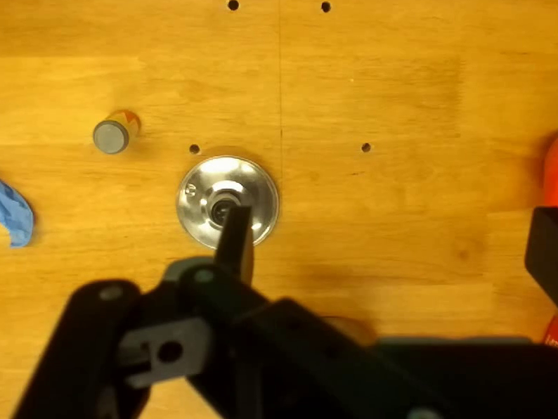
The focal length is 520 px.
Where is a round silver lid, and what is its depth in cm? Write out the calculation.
Position in the image: (227, 182)
Opposite edges: (177, 205), (277, 196)
Apparent size = √((277 - 177)² + (205 - 196)²) = 100 px
Real size ≈ 9.3 cm
Distance = focal length · real size / apparent size = 520 · 9.3 / 100 = 48.4 cm
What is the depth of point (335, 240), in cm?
50.4
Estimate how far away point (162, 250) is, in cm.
49.8
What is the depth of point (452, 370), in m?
0.09
